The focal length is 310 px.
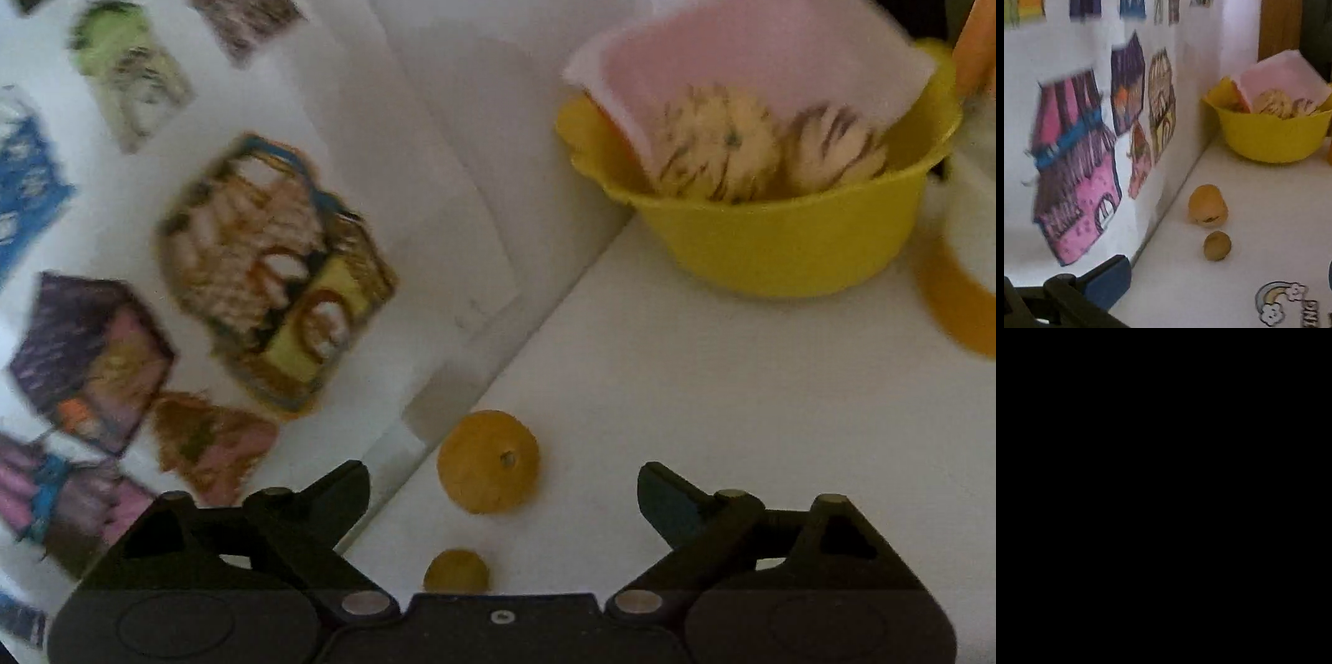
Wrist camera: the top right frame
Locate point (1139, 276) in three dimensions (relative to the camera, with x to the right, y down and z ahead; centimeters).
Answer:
(-2.9, 10.3, 27.4)

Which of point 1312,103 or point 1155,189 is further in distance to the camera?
point 1312,103

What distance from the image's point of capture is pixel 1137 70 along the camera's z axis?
22.5 centimetres

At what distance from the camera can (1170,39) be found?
11.95 inches

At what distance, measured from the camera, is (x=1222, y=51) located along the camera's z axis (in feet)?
1.812

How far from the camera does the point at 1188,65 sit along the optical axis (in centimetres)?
38.4

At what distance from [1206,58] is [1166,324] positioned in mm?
380

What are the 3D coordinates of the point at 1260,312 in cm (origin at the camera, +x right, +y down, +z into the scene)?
(7.3, 12.3, 22.6)

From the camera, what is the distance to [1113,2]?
175 mm

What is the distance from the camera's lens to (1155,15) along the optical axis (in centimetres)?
25.3

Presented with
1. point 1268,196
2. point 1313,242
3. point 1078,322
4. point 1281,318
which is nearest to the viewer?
point 1078,322

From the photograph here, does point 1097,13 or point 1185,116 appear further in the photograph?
point 1185,116

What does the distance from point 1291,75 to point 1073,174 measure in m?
0.388

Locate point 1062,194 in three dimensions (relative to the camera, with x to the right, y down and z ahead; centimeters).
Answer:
(-6.1, 1.7, 17.2)

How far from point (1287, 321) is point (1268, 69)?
351 mm

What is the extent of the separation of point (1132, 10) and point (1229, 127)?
26.3cm

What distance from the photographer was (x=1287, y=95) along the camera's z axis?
39.1 cm

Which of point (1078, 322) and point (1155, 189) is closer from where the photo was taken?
point (1078, 322)

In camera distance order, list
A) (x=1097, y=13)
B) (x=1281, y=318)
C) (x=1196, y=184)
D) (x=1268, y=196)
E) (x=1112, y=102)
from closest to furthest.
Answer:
(x=1097, y=13), (x=1112, y=102), (x=1281, y=318), (x=1268, y=196), (x=1196, y=184)

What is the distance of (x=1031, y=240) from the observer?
15.1cm

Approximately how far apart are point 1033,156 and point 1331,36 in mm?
746

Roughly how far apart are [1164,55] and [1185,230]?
18.4cm

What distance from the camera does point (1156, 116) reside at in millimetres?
285
